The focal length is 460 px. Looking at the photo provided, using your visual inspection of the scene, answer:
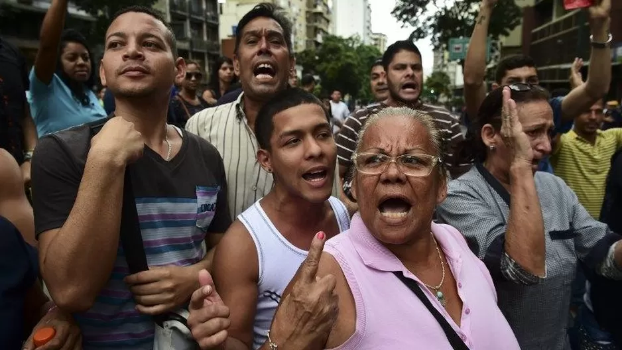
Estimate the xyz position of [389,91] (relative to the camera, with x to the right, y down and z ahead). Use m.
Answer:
(0.74, -0.79, 4.34)

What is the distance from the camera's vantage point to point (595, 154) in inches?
173

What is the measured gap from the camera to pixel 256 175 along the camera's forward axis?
275 centimetres

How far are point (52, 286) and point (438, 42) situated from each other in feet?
78.3

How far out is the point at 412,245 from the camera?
181 cm

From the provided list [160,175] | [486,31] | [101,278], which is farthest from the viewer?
[486,31]

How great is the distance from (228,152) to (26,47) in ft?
92.2

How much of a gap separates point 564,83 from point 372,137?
1110 inches

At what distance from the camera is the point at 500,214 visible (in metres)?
2.28

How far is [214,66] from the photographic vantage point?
7938mm

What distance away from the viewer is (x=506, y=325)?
1.79 meters

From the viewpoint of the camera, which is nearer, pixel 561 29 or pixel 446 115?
pixel 446 115

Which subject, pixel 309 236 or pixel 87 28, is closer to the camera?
pixel 309 236

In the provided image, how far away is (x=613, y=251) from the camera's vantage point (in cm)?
230

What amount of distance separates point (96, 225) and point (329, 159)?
1093 millimetres

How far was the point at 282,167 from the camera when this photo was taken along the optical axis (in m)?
2.20

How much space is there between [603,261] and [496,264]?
697 millimetres

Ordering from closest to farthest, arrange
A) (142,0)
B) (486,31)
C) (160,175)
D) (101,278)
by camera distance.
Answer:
1. (101,278)
2. (160,175)
3. (486,31)
4. (142,0)

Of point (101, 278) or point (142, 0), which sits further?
point (142, 0)

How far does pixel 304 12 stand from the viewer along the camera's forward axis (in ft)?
250

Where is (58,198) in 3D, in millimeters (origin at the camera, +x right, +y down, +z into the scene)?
(-929, 86, 1691)

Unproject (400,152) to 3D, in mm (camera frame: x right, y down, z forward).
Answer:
(350, -89, 1795)

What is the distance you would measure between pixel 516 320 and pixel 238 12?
6277cm
